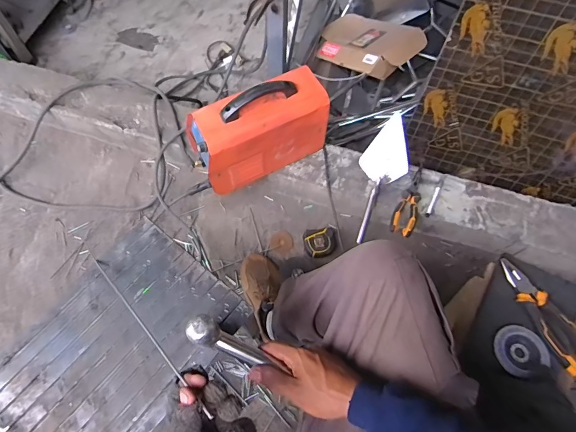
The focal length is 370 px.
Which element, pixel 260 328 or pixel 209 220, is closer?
pixel 260 328

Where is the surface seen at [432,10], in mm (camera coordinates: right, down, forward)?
(556, -795, 1464)

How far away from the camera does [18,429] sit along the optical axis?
48.0cm

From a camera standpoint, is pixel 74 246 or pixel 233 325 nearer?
pixel 233 325

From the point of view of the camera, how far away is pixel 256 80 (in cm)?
166.8

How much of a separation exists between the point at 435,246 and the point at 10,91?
136.8 centimetres

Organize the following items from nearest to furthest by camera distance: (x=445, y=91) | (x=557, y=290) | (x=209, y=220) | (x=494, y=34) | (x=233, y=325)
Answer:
(x=233, y=325) → (x=557, y=290) → (x=494, y=34) → (x=445, y=91) → (x=209, y=220)

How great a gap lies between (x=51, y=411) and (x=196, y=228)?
1.965 feet

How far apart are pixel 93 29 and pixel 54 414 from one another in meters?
1.916

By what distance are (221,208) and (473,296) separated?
679mm

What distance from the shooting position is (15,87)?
111.8 cm

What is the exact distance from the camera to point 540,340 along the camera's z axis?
2.041 ft

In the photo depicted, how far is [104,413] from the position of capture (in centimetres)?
49.7

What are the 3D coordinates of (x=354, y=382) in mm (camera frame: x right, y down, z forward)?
(75, 191, 427)

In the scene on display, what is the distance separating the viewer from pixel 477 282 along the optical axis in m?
0.700

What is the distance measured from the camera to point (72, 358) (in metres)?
0.525

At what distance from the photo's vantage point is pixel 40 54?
1.768 meters

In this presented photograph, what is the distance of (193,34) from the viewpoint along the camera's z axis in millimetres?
1809

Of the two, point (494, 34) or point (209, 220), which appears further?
point (209, 220)

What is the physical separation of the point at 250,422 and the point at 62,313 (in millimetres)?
374

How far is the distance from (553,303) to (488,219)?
0.352 meters

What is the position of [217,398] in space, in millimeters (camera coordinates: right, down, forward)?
(-65, 166, 331)

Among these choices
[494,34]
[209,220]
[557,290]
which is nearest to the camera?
[557,290]
